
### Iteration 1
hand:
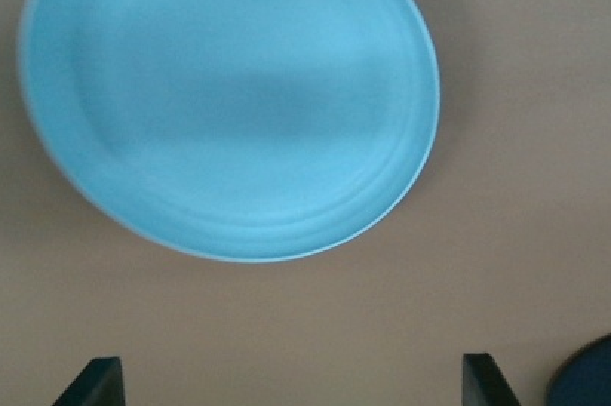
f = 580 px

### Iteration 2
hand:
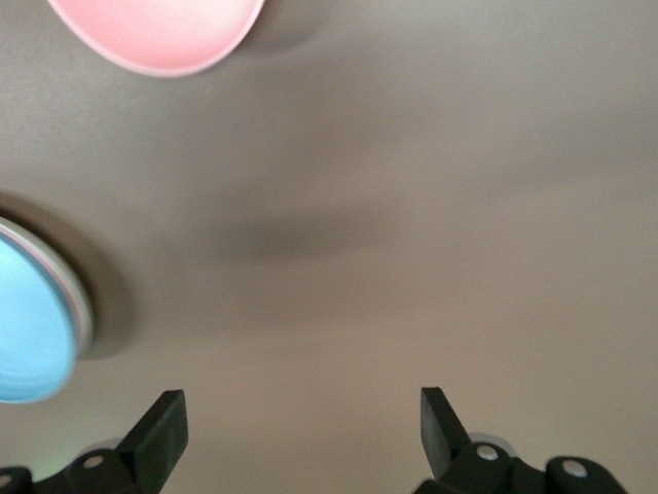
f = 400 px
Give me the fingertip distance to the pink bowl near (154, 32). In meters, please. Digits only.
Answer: 0.238
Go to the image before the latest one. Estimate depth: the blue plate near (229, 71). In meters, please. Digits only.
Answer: 0.294
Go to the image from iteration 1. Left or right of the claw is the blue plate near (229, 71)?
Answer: left
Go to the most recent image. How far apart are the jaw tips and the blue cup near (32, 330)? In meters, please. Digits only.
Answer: 0.360
